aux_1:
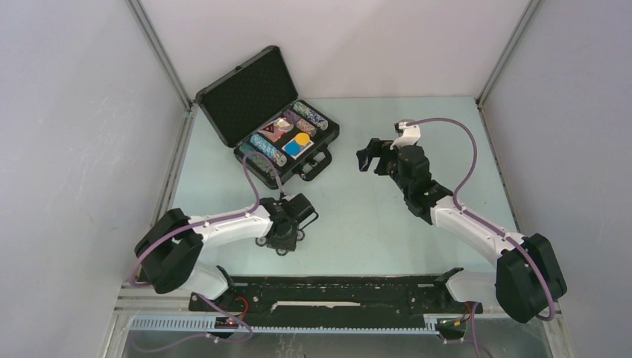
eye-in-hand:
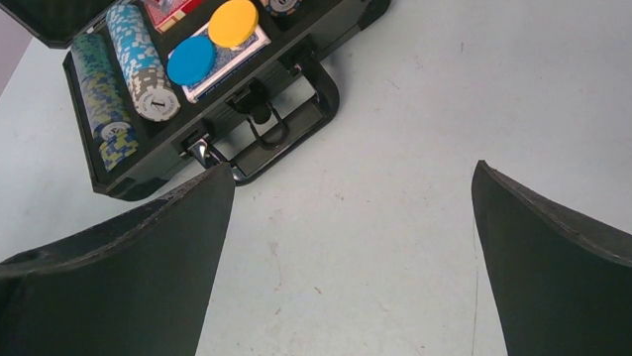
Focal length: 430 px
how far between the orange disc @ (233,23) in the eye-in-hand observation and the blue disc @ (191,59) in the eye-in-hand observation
roughly 2.0 in
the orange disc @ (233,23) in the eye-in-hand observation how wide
roughly 2.0 in
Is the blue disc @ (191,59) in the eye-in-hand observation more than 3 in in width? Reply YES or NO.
NO
